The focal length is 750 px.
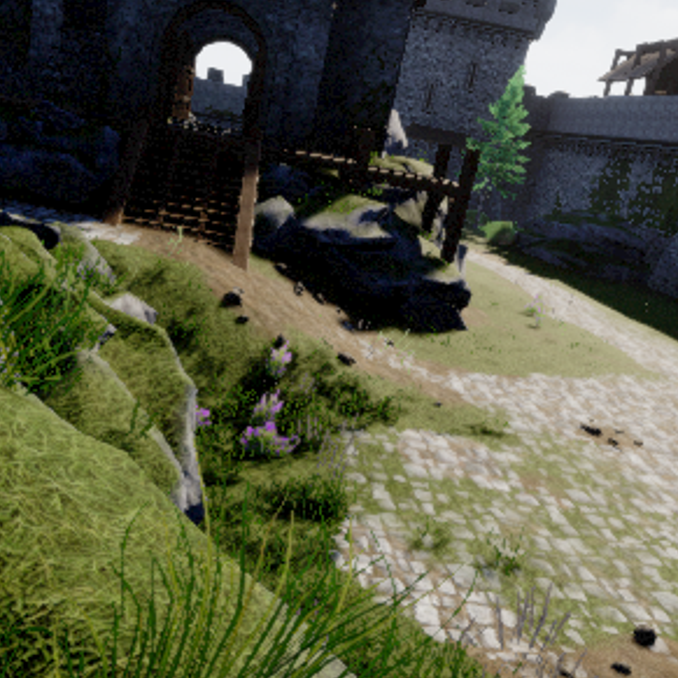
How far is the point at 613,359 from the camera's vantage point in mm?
22449

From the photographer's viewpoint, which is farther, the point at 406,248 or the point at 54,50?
the point at 54,50

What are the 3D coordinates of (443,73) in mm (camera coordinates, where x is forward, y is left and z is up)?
(57031, -7559, 19883)

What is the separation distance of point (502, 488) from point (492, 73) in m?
51.3

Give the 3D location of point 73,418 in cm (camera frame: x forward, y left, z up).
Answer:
(758, 281, -83)

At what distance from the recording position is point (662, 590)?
33.4ft

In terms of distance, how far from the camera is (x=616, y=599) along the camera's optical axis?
9.70m

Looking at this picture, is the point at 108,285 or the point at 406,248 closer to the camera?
the point at 108,285

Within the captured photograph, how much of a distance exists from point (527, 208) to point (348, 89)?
40819 millimetres

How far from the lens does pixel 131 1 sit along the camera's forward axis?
21.0 meters

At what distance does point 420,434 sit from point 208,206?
878 centimetres

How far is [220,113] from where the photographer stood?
58.5 metres

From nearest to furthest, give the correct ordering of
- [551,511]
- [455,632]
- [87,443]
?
1. [87,443]
2. [455,632]
3. [551,511]

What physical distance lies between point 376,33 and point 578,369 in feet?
42.3

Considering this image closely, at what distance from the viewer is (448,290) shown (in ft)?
69.5

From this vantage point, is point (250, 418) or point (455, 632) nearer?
point (455, 632)

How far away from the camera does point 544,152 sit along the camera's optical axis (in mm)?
62063

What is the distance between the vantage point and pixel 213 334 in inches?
549

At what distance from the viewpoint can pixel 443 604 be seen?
871 centimetres

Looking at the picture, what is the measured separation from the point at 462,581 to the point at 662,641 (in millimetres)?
2351

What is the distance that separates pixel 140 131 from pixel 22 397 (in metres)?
16.7

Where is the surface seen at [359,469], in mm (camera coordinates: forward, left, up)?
(11754, -278, -2049)

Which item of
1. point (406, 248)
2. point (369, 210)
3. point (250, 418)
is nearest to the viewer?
point (250, 418)
